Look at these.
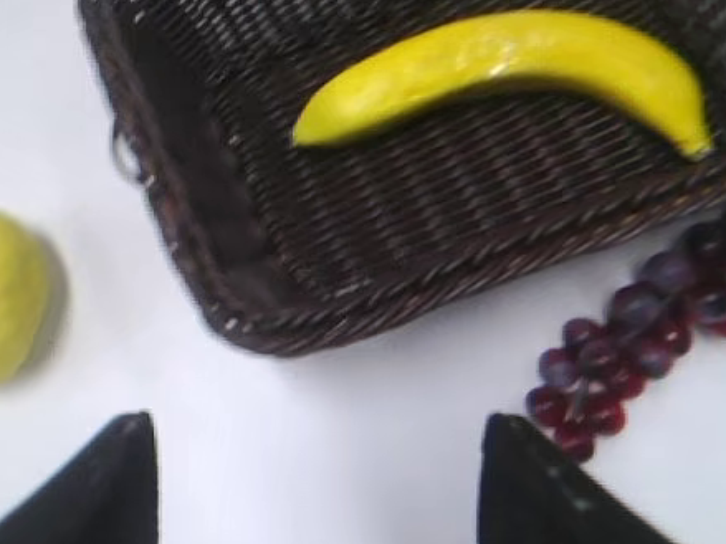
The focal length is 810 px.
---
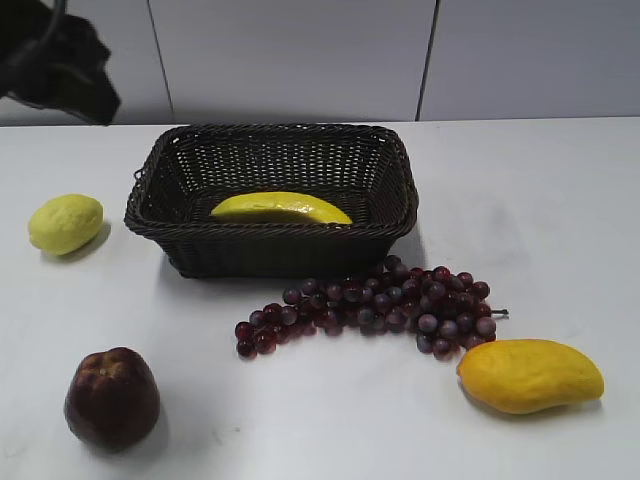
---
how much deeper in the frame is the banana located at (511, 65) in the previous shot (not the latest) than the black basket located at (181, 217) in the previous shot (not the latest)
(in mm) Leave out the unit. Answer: 55
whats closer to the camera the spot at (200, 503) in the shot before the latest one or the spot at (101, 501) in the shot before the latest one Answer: spot at (101, 501) in the shot before the latest one
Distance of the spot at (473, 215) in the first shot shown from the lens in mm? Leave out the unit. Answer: 404
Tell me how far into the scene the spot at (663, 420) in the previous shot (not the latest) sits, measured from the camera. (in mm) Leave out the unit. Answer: 382
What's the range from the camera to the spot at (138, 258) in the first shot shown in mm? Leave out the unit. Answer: 404
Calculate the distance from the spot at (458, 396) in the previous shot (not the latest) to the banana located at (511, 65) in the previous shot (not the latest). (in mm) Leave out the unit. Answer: 155
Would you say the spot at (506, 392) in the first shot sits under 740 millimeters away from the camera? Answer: Yes.
